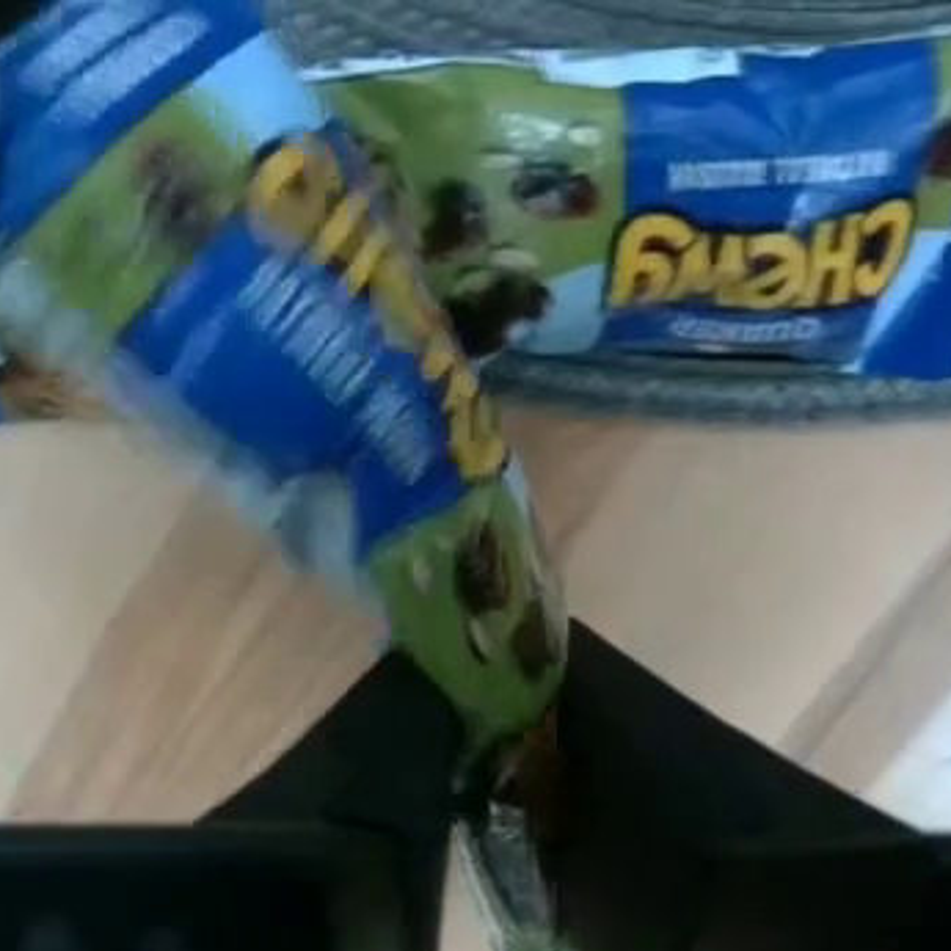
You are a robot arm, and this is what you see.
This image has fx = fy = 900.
Prompt: Which of the like bar located at (x=742, y=224) or the blue-and-green Chewy bar located at (x=277, y=329) would a right-to-left scan of the image pass over first?
Response: The like bar

Prompt: Does a tool sliding straight from the like bar located at (x=742, y=224) to the blue-and-green Chewy bar located at (x=277, y=329) move toward the image's left edge?
Response: Yes

